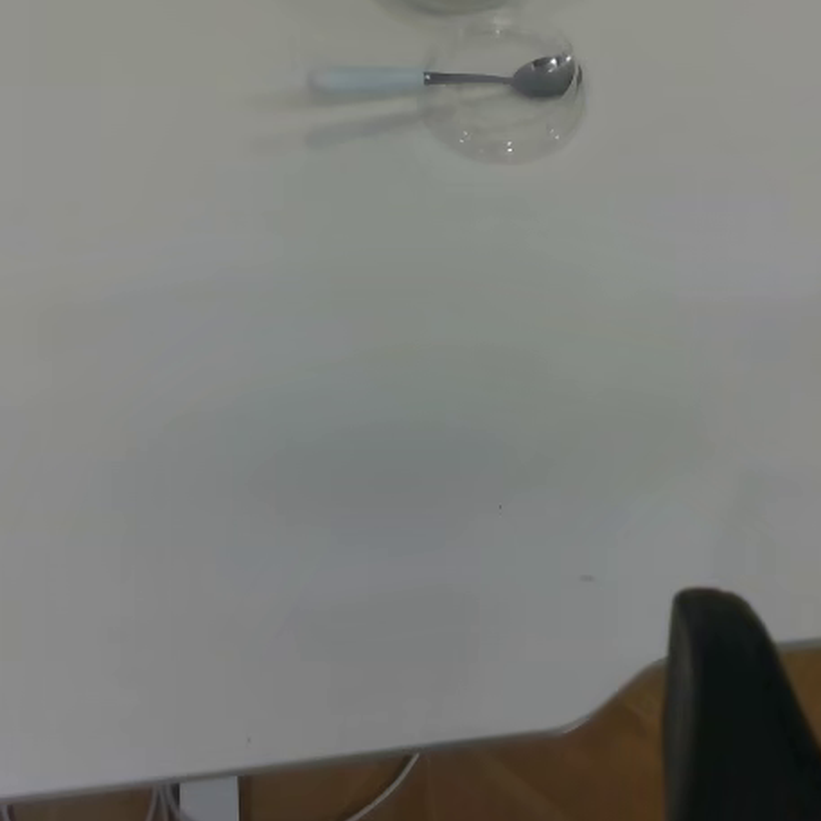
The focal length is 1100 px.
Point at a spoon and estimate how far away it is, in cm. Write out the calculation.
Location: (547, 78)
Opposite edges: (313, 89), (575, 75)
Apparent size = √((575 - 313)² + (89 - 75)²) = 262 px
True size ≈ 13.9 cm
Depth = focal length · true size / apparent size = 1100 · 13.9 / 262 = 58.4 cm
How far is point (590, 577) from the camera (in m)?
0.479
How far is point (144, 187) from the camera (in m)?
0.555
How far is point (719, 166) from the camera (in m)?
0.569
